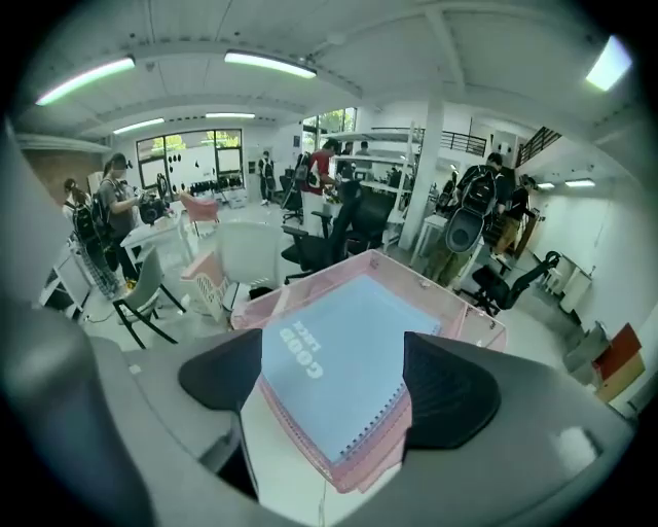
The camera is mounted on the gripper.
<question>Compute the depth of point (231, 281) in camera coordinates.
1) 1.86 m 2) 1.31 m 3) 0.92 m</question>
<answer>3</answer>
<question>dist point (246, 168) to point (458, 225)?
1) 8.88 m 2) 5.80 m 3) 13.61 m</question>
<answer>2</answer>
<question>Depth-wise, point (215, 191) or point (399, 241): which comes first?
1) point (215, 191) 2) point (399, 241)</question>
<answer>2</answer>
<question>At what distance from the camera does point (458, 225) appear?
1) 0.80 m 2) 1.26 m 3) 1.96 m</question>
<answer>2</answer>
